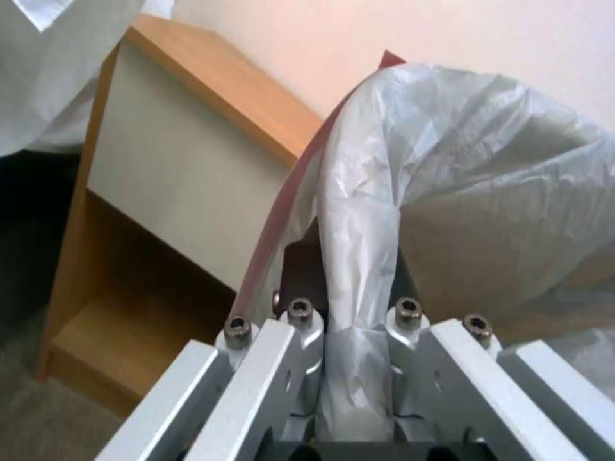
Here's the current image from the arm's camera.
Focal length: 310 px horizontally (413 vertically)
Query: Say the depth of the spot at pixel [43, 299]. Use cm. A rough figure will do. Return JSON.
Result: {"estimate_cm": 55}
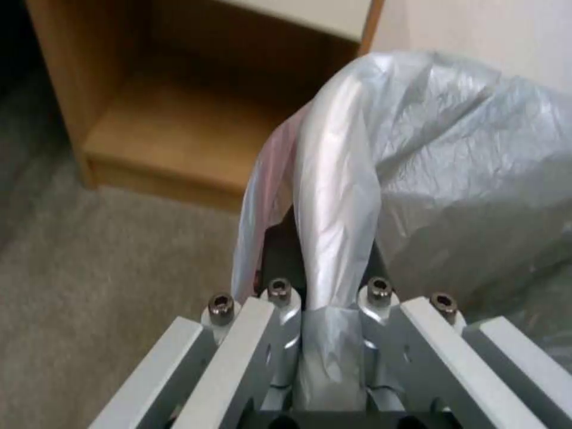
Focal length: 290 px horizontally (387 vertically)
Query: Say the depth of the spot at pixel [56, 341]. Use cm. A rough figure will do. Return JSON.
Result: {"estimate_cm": 39}
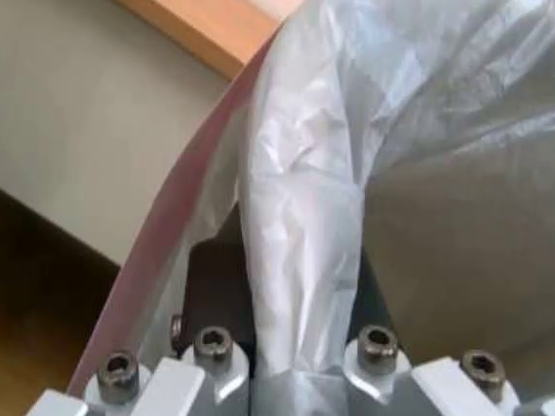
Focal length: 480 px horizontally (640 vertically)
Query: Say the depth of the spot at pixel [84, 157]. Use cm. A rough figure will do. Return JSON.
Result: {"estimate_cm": 36}
